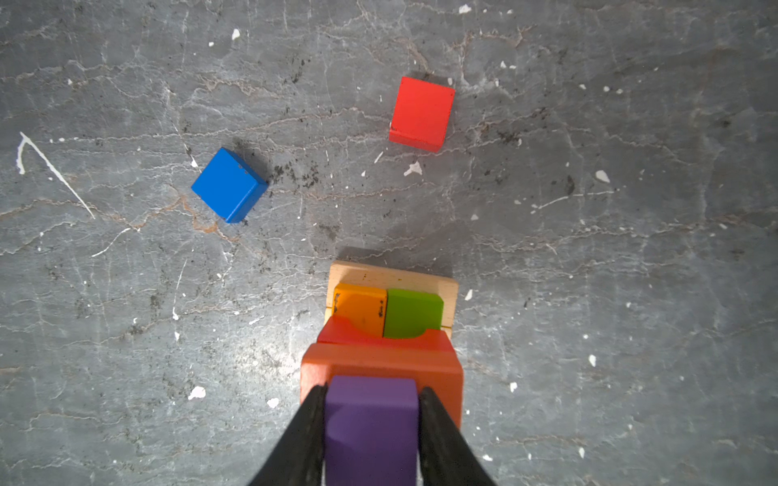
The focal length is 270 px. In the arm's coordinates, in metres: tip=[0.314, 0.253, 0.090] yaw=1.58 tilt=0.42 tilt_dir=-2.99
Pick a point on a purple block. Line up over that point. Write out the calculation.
Purple block: pixel (371, 407)
Going straight down, the gripper lands at: (368, 399)
Offset right in the picture ≈ 0.002 m
Offset up in the picture ≈ 0.004 m
Picture right, in the arm's axes = (cos(yaw), sin(yaw)) = (cos(1.58), sin(1.58)) = (-0.009, 1.000)
Picture up, in the arm's axes = (-sin(yaw), cos(yaw)) = (-1.000, -0.009)
Move = offset right × picture right + offset up × picture up = 0.002 × (-0.009, 1.000) + 0.004 × (-1.000, -0.009) = (-0.004, 0.002) m
New position = tip + move = (0.314, 0.253) + (-0.004, 0.002) = (0.310, 0.255) m
Length of the move = √((-0.004)² + 0.002²) = 0.004 m
Lined up already (within 0.02 m)? 0.004 < 0.02, so yes
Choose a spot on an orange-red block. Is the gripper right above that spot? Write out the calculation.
Orange-red block: pixel (433, 368)
Going straight down, the gripper lands at: (368, 399)
Offset right in the picture ≈ 0.023 m
Offset up in the picture ≈ 0.008 m
Picture right, in the arm's axes = (cos(yaw), sin(yaw)) = (cos(1.58), sin(1.58)) = (-0.009, 1.000)
Picture up, in the arm's axes = (-sin(yaw), cos(yaw)) = (-1.000, -0.009)
Move = offset right × picture right + offset up × picture up = 0.023 × (-0.009, 1.000) + 0.008 × (-1.000, -0.009) = (-0.008, 0.023) m
New position = tip + move = (0.314, 0.253) + (-0.008, 0.023) = (0.306, 0.276) m
Length of the move = √((-0.008)² + 0.023²) = 0.024 m
Lined up (within 0.02 m)? 0.024 ≥ 0.02, so no
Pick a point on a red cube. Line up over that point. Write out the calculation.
Red cube: pixel (425, 100)
Going straight down, the gripper lands at: (368, 399)
Offset right in the picture ≈ 0.027 m
Offset up in the picture ≈ 0.121 m
Picture right, in the arm's axes = (cos(yaw), sin(yaw)) = (cos(1.58), sin(1.58)) = (-0.009, 1.000)
Picture up, in the arm's axes = (-sin(yaw), cos(yaw)) = (-1.000, -0.009)
Move = offset right × picture right + offset up × picture up = 0.027 × (-0.009, 1.000) + 0.121 × (-1.000, -0.009) = (-0.121, 0.026) m
New position = tip + move = (0.314, 0.253) + (-0.121, 0.026) = (0.193, 0.279) m
Length of the move = √((-0.121)² + 0.026²) = 0.124 m
Lined up already (within 0.02 m)? 0.124 ≥ 0.02, so no
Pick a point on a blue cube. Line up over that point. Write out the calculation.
Blue cube: pixel (231, 188)
Going straight down, the gripper lands at: (368, 399)
Offset right in the picture ≈ -0.083 m
Offset up in the picture ≈ 0.078 m
Picture right, in the arm's axes = (cos(yaw), sin(yaw)) = (cos(1.58), sin(1.58)) = (-0.009, 1.000)
Picture up, in the arm's axes = (-sin(yaw), cos(yaw)) = (-1.000, -0.009)
Move = offset right × picture right + offset up × picture up = -0.083 × (-0.009, 1.000) + 0.078 × (-1.000, -0.009) = (-0.077, -0.084) m
New position = tip + move = (0.314, 0.253) + (-0.077, -0.084) = (0.237, 0.169) m
Length of the move = √((-0.077)² + (-0.084)²) = 0.114 m
Lined up already (within 0.02 m)? 0.114 ≥ 0.02, so no
